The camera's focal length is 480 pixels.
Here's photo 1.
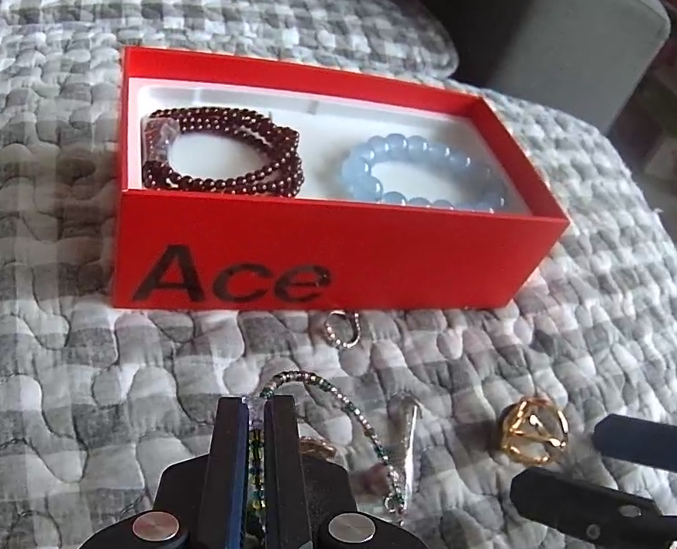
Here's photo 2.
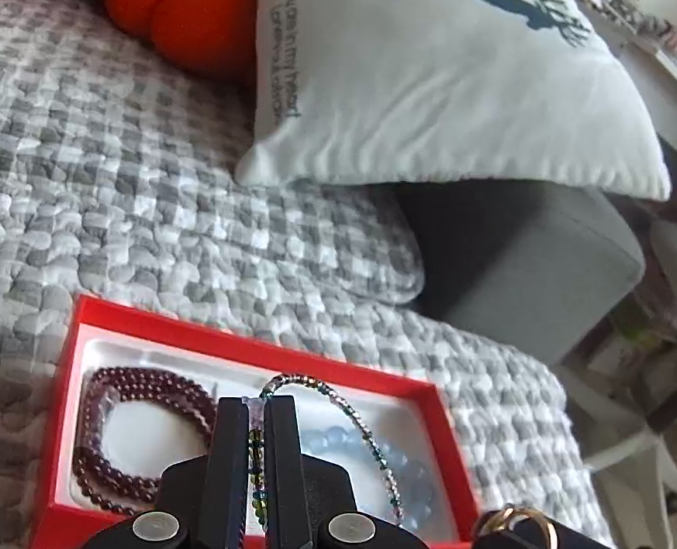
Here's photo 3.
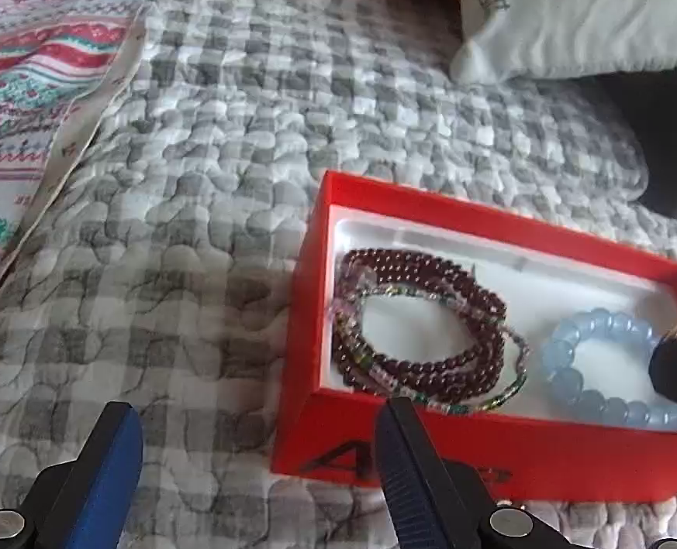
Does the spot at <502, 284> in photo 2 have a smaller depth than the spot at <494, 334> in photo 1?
no
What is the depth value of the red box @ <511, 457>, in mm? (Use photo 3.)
168 millimeters
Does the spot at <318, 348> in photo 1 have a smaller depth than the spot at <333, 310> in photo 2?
yes
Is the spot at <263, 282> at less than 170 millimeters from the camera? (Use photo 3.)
no
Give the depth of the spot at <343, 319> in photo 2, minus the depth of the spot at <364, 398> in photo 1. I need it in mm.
178 millimeters
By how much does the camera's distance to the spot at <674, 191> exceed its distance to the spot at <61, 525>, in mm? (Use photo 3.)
349 millimeters
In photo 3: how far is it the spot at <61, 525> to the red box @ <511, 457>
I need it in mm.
136 millimeters
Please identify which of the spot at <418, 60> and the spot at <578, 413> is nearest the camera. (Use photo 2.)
the spot at <418, 60>
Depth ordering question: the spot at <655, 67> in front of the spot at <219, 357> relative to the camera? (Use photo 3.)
no
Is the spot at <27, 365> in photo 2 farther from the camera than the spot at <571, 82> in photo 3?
no
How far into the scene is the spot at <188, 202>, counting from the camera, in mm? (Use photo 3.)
253 millimeters
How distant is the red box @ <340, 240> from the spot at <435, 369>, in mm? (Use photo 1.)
71 millimeters
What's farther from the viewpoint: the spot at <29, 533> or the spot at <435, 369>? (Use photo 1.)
the spot at <435, 369>
